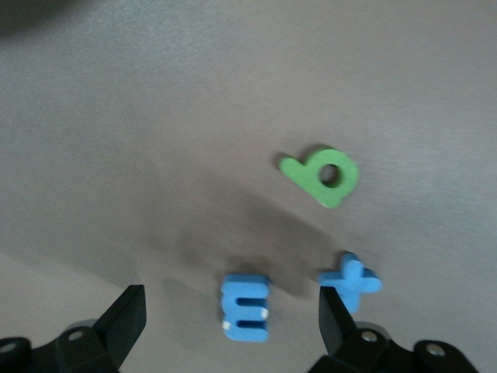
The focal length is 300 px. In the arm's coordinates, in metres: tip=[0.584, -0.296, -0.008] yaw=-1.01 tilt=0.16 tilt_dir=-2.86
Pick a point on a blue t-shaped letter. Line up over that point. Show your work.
Blue t-shaped letter: at (351, 279)
Where the gripper would land: (232, 303)
Gap right in the image ≈ 0.061 m
Gap up in the image ≈ 0.020 m
Image right, in the arm's axes = (cos(yaw), sin(yaw)) = (cos(-1.01), sin(-1.01)) = (0.532, -0.847)
Image up, in the arm's axes = (-sin(yaw), cos(yaw)) = (0.847, 0.532)
Move = gap right × image right + gap up × image up = 0.061 × (0.532, -0.847) + 0.020 × (0.847, 0.532) = (0.049, -0.041) m
New position = tip + move = (0.584, -0.296) + (0.049, -0.041) = (0.633, -0.337) m
Length of the move = √(0.049² + (-0.041)²) = 0.064 m
Already lined up (within 0.02 m)? 0.064 ≥ 0.02, so no
